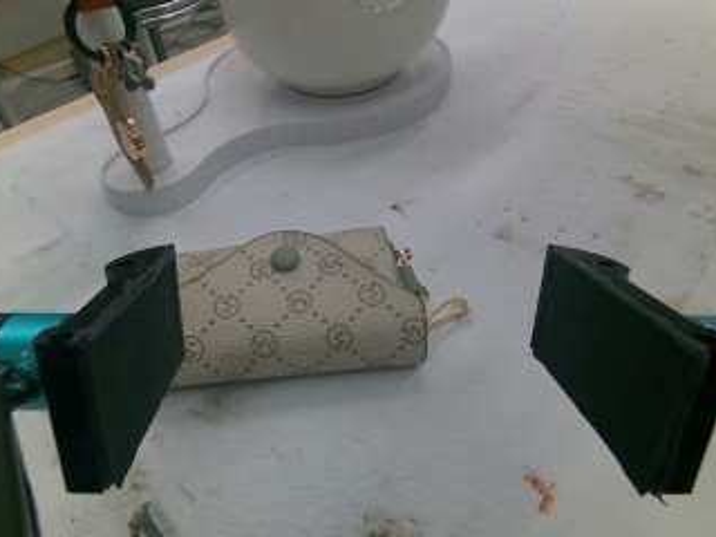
real distance the pouch near x=298, y=305 to the spot at x=135, y=356 - 8.5cm
real distance the spot at x=629, y=408 to the spot at x=665, y=283 - 14.4cm
real distance the spot at x=484, y=403 to the spot at x=182, y=193 - 17.7cm
real distance the spot at x=236, y=479 to the spot at x=21, y=276 - 15.3cm
